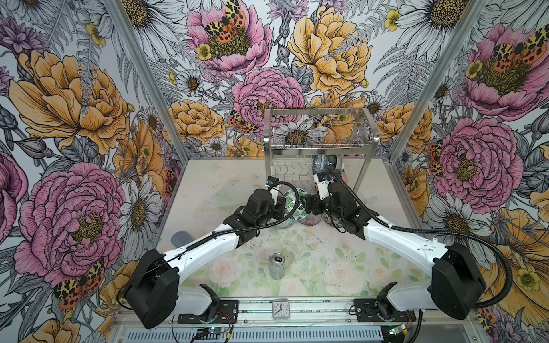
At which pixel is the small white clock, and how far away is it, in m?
(280, 307), 0.743 m
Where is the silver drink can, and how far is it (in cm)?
(277, 259), 72.8 cm
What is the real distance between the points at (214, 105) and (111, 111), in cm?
40.9
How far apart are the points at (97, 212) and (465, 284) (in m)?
0.96
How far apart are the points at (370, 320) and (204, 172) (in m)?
0.98
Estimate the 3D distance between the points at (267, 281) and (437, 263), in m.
0.57
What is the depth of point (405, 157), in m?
1.17
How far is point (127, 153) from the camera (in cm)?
78.8
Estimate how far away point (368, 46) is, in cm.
83.9
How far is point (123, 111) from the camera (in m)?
0.77
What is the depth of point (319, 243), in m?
0.92
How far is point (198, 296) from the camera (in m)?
0.58
